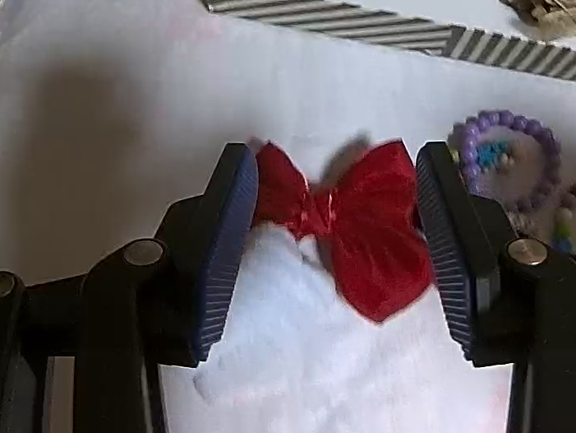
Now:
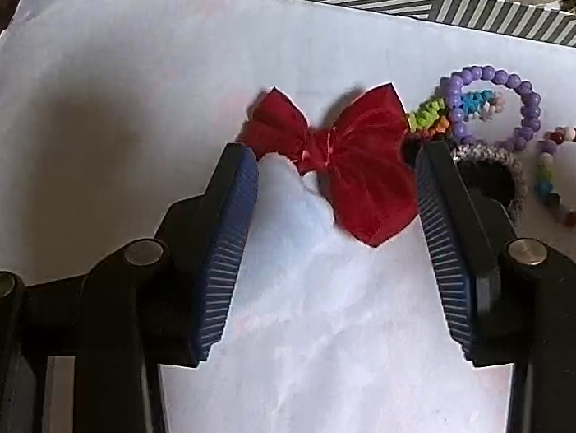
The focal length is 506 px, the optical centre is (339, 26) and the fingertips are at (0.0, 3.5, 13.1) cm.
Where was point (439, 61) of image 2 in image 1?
[452, 104]
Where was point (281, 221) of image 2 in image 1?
[278, 299]
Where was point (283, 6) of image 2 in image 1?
[279, 37]
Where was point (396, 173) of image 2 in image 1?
[405, 243]
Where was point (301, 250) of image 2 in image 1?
[300, 327]
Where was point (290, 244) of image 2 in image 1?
[288, 323]
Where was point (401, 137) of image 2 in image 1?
[411, 202]
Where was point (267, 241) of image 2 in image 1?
[263, 320]
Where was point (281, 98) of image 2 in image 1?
[277, 154]
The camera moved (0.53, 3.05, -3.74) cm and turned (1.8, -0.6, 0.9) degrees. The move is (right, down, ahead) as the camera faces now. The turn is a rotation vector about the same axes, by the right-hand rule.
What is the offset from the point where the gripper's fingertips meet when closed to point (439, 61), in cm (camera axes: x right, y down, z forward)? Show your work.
Same point in image 1: (452, 104)
Lens distortion: small
Without the rotation = (452, 104) rotated by (-1.8, 0.6, -0.9) degrees = (460, 119)
Shift in y = 119 - 61 = 58 px
Pixels from centre = 119 - 26 = 93 px
Depth = (focal length * move down - pixels from centre * move ahead) / shift = (506 * 3.05 - 93 * (-3.74)) / 58 = (1543.3 - (-347.82)) / 58 = 1891.12 / 58 = 32.6 cm
Right of the camera = (x - centre x) * depth / focal length = (439 - 339) * 32.6 / 506 = 6.4 cm
Down from the camera = (y - centre y) * depth / focal length = (61 - 26) * 32.6 / 506 = 2.3 cm
From the fingertips = (right, down, depth) - fingertips = (6.4, 2.3, 32.6) - (0.0, 3.5, 13.1) = (6.4, -1.2, 19.5) cm
Between the fingers? no
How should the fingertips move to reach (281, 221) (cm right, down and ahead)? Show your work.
Same point in image 1: (278, 299)
Lens distortion: too large to triangulate
Estimated depth ≈ 22.4 cm
Right of the camera ≈ -2.7 cm
Down from the camera ≈ 9.1 cm
From the fingertips = (right, down, depth) - fingertips = (-2.7, 9.1, 22.4) - (0.0, 3.5, 13.1) = (-2.7, 5.6, 9.3) cm
Between the fingers? no
